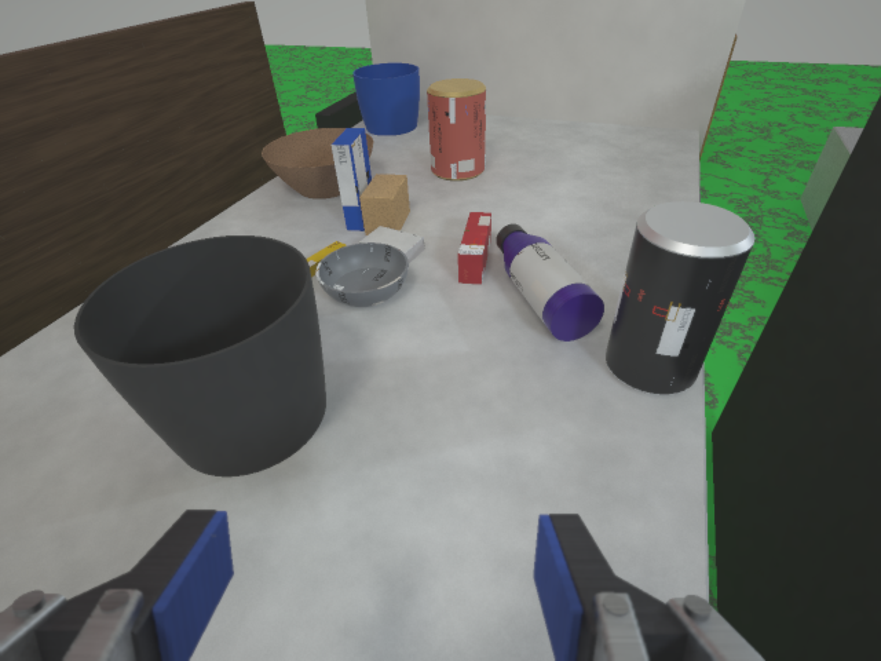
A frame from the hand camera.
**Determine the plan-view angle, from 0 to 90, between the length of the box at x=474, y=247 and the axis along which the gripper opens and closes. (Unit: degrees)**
79 degrees

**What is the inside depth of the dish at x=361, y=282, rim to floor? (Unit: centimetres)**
2.2 cm

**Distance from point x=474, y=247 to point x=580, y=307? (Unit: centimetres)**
12.3 cm

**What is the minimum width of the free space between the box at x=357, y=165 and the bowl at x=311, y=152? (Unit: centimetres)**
2.1 cm

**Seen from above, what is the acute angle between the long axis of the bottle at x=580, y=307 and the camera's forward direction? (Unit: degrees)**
15 degrees

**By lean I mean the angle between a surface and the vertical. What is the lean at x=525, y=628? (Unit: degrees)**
90 degrees

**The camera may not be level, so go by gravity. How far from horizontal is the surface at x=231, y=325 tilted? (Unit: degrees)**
83 degrees

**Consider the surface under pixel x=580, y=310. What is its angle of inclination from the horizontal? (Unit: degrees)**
90 degrees

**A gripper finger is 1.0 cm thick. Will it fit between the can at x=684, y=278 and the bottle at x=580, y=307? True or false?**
True

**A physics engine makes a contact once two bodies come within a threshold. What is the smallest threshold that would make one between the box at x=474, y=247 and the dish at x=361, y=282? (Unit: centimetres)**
4.6 cm

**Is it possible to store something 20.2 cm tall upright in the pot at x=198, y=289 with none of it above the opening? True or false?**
False

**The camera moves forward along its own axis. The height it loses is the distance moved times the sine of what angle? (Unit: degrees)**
40 degrees

